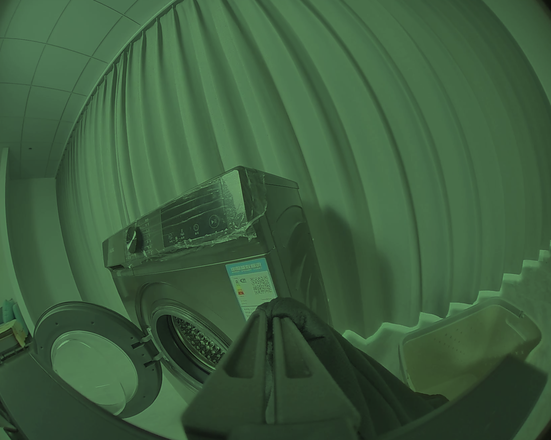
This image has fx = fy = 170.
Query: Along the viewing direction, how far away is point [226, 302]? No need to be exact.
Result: Approximately 269 mm.
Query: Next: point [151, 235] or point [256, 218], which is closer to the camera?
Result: Point [256, 218], it seems.
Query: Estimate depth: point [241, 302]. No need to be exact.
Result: Close to 258 mm.
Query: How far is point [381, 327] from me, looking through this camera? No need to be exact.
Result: Estimated at 759 mm.
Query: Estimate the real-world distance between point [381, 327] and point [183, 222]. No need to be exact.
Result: About 1048 mm, straight-line.
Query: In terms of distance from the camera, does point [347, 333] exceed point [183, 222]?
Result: Yes.
